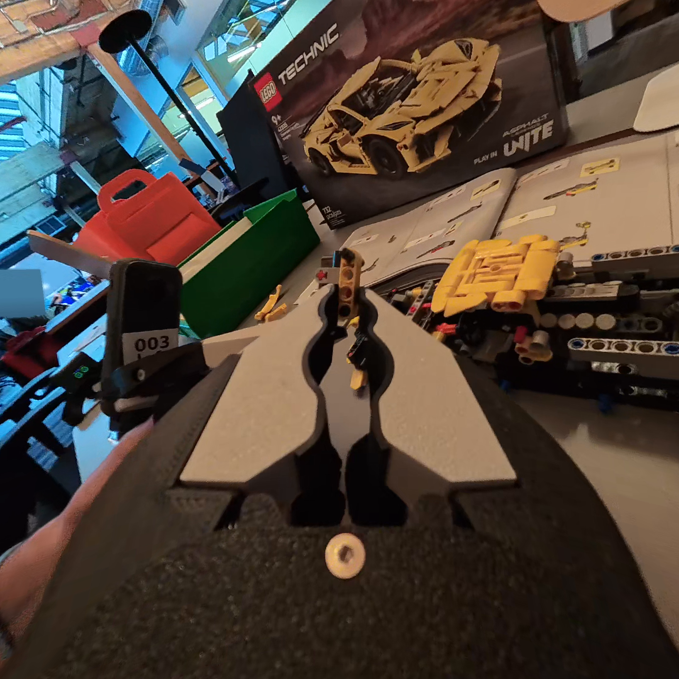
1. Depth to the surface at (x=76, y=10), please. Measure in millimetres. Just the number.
3831
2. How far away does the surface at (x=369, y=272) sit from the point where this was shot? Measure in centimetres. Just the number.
40.5
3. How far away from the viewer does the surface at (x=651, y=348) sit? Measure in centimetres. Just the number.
13.5
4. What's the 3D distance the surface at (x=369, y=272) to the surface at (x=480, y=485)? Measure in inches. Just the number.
14.1
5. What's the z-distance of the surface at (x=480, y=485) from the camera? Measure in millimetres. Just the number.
63
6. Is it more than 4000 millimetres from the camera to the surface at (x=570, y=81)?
No
